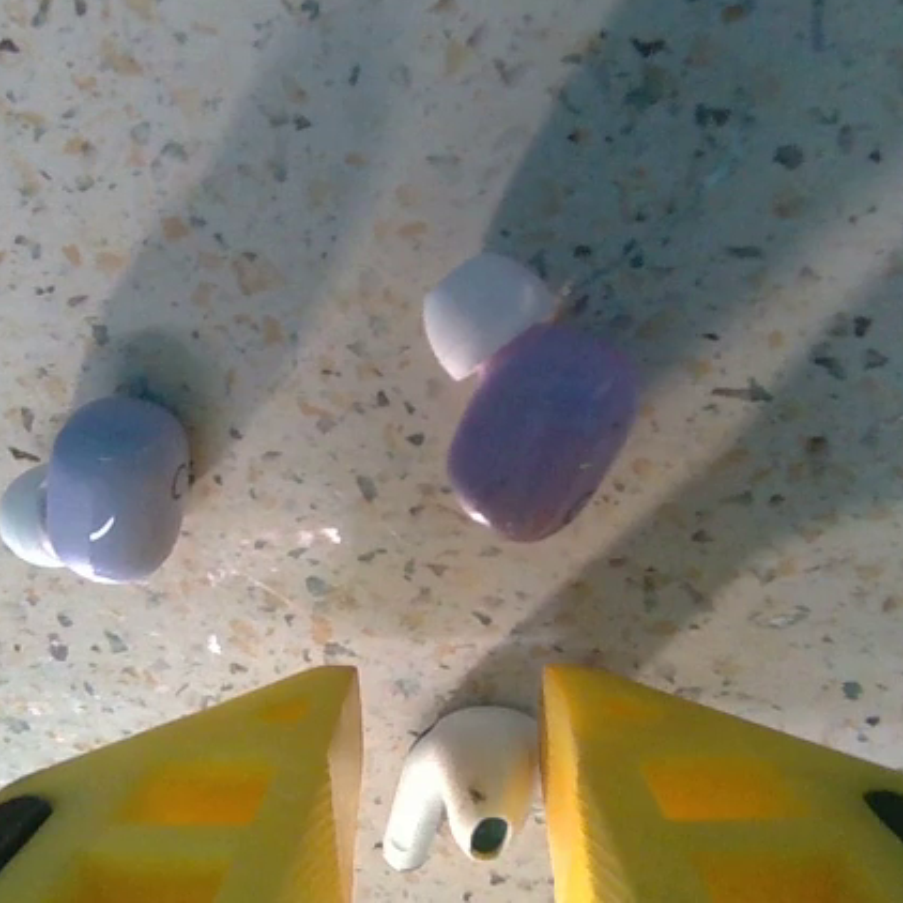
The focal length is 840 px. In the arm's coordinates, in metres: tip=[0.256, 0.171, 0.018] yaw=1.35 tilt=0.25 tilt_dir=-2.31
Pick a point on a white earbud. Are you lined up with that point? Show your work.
White earbud: pixel (467, 788)
Spot straight below the gripper: (466, 657)
Offset right in the image ~ 0.002 m
Offset up in the image ~ -0.010 m
Image right, in the arm's axes = (cos(yaw), sin(yaw)) = (cos(1.35), sin(1.35)) = (0.219, 0.976)
Image up, in the arm's axes = (-sin(yaw), cos(yaw)) = (-0.976, 0.219)
Move = offset right * image right + offset up * image up = 0.002 * (0.219, 0.976) + (-0.010) * (-0.976, 0.219) = (0.010, 0.000) m
Goal = tip + move = (0.256, 0.171) + (0.010, 0.000) = (0.266, 0.171) m
Length of the move = sqrt(0.010**2 + 0.000**2) = 0.010 m
Lined up (within 0.02 m)? 0.010 < 0.02, so yes
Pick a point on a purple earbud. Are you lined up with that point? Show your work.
Purple earbud: pixel (542, 429)
Spot straight below the gripper: (466, 657)
Offset right in the image ~ 0.009 m
Offset up in the image ~ 0.036 m
Image right, in the arm's axes = (cos(yaw), sin(yaw)) = (cos(1.35), sin(1.35)) = (0.219, 0.976)
Image up, in the arm's axes = (-sin(yaw), cos(yaw)) = (-0.976, 0.219)
Move = offset right * image right + offset up * image up = 0.009 * (0.219, 0.976) + 0.036 * (-0.976, 0.219) = (-0.033, 0.017) m
Goal = tip + move = (0.256, 0.171) + (-0.033, 0.017) = (0.223, 0.188) m
Length of the move = sqrt((-0.033)**2 + 0.017**2) = 0.037 m
Lined up (within 0.02 m)? 0.037 >= 0.02, so no
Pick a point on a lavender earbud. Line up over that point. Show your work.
Lavender earbud: pixel (110, 493)
Spot straight below the gripper: (466, 657)
Offset right in the image ~ -0.036 m
Offset up in the image ~ 0.026 m
Image right, in the arm's axes = (cos(yaw), sin(yaw)) = (cos(1.35), sin(1.35)) = (0.219, 0.976)
Image up, in the arm's axes = (-sin(yaw), cos(yaw)) = (-0.976, 0.219)
Move = offset right * image right + offset up * image up = -0.036 * (0.219, 0.976) + 0.026 * (-0.976, 0.219) = (-0.033, -0.029) m
Goal = tip + move = (0.256, 0.171) + (-0.033, -0.029) = (0.223, 0.142) m
Length of the move = sqrt((-0.033)**2 + (-0.029)**2) = 0.044 m
Lined up already (within 0.02 m)? 0.044 >= 0.02, so no
